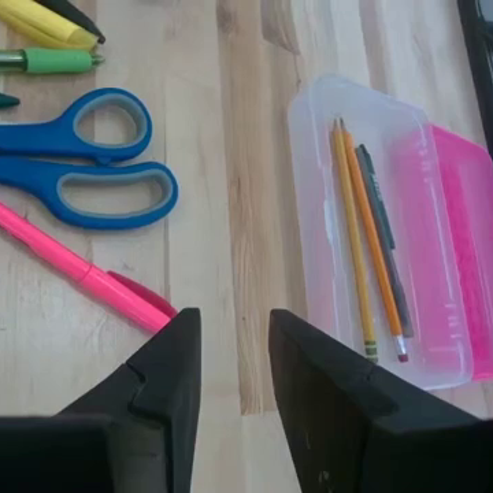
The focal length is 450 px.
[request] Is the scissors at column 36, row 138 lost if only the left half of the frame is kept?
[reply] no
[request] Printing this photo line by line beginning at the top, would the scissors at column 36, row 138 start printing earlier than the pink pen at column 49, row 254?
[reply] yes
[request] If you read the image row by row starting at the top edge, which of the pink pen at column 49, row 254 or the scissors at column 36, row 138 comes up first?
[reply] the scissors
